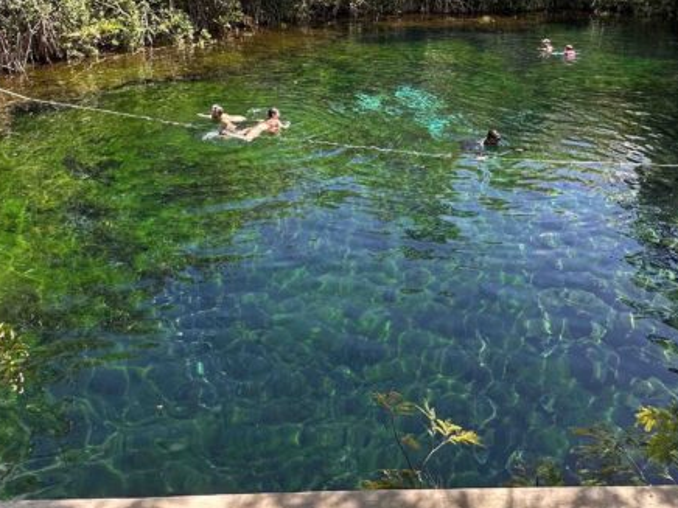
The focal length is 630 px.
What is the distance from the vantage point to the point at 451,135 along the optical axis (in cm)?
1175

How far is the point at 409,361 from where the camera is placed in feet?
18.5

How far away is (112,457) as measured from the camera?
15.7 ft

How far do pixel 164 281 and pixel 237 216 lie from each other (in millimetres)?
1746

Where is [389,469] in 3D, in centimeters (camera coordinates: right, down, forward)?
(35, 134, 440)

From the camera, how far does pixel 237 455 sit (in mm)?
4784

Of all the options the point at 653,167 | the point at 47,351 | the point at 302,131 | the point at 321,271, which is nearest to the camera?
the point at 47,351

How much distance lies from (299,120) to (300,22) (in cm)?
1393

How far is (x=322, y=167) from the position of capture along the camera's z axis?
401 inches

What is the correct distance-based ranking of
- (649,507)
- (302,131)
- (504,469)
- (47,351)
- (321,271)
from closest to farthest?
1. (649,507)
2. (504,469)
3. (47,351)
4. (321,271)
5. (302,131)

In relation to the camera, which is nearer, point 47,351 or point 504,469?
point 504,469

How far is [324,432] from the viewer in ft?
16.3

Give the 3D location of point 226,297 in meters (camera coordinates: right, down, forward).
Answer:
(-1.11, 0.36, 6.62)

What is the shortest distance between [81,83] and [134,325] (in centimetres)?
1048

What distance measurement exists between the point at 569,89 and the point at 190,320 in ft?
40.7

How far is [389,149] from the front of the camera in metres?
10.8

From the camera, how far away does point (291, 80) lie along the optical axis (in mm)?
15498

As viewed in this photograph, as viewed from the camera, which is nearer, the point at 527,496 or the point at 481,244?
the point at 527,496

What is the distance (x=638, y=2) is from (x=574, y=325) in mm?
26470

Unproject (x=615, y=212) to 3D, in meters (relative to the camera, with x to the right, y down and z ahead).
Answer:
(3.84, -0.64, 8.52)

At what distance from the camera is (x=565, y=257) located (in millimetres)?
7302

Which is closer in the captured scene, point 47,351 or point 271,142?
point 47,351

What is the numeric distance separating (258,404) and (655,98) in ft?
42.6
